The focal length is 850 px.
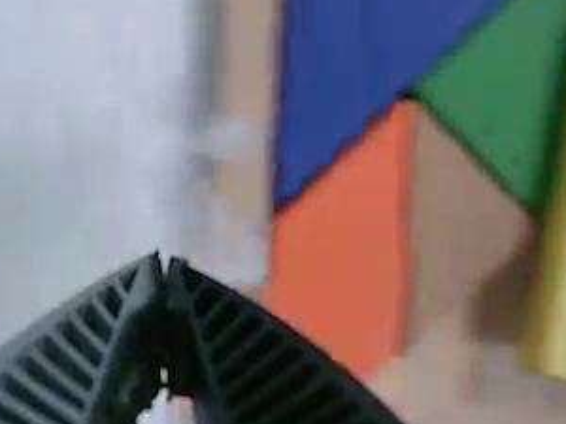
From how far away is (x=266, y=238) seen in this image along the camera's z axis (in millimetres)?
163

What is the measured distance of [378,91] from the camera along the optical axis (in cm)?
15.8

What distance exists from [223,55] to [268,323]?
67 mm

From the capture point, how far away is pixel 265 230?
0.163 m

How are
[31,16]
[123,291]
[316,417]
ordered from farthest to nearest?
[31,16] → [123,291] → [316,417]

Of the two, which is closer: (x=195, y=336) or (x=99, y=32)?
(x=195, y=336)

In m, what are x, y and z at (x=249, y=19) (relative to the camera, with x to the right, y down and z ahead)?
(-0.006, -0.036, 0.159)

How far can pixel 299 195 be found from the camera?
161 mm

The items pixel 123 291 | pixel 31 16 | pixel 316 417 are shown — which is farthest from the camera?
pixel 31 16

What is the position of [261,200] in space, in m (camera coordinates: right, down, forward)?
(-0.004, -0.002, 0.164)

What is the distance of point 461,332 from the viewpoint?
0.552ft

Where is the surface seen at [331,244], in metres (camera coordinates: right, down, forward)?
(0.009, 0.006, 0.162)

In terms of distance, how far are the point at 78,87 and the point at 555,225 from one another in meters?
0.093

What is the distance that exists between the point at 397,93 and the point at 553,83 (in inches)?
1.13

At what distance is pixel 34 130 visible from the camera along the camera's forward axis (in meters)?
0.160

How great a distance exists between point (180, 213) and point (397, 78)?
4.8cm

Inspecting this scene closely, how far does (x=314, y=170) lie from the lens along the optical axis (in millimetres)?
160

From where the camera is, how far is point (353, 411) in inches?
3.92

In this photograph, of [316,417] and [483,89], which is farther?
[483,89]

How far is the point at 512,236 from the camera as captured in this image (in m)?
0.162
